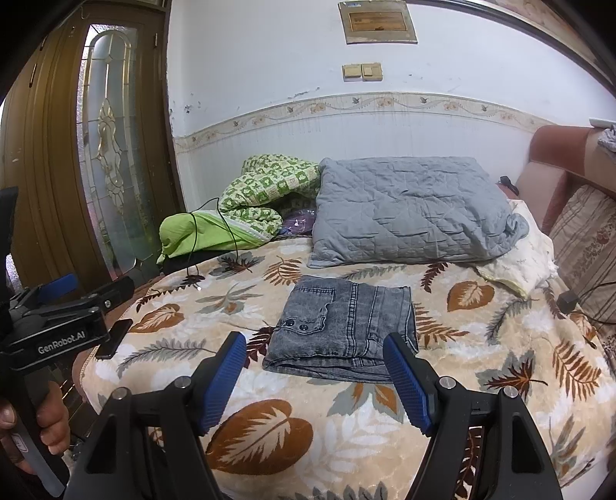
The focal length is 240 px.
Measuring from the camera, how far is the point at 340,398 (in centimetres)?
29.9

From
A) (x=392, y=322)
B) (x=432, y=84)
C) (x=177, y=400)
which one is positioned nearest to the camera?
(x=177, y=400)

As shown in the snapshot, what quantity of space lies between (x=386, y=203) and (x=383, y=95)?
0.594m

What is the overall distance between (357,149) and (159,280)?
0.928 metres

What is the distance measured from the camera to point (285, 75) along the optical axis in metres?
0.823

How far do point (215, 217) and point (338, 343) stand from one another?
1.915 feet

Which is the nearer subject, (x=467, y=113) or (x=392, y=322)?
(x=392, y=322)

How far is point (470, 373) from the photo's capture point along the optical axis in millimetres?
288

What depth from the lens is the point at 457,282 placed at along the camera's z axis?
521 millimetres

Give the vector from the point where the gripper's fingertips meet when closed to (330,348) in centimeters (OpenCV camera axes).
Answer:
(2.5, 7.1, 18.9)

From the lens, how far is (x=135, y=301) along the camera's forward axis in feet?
1.814

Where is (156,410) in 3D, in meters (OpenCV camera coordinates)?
(-0.059, 0.053, 0.064)

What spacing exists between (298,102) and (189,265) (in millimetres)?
850

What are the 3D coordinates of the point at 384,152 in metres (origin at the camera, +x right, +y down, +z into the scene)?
(0.314, -0.517, 0.904)

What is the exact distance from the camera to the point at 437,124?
77.4 centimetres

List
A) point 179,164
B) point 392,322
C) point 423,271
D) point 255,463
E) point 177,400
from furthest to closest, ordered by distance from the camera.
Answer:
point 179,164 → point 423,271 → point 392,322 → point 255,463 → point 177,400

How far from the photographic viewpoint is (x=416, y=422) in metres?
0.071

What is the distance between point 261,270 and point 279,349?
0.380m

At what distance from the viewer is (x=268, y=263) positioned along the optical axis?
28.22 inches

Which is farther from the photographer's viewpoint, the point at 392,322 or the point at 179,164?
the point at 179,164

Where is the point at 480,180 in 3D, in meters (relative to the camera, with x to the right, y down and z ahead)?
(0.527, -0.285, 0.564)

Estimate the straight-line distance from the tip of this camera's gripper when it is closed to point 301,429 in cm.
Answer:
21.4

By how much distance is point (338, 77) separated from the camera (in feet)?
2.570

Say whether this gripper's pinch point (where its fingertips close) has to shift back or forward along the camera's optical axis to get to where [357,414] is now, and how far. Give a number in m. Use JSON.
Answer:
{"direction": "forward", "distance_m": 0.142}

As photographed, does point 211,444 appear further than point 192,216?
No

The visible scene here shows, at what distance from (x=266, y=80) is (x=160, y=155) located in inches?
26.73

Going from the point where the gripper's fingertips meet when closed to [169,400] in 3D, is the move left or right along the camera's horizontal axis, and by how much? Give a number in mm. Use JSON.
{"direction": "left", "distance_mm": 55}
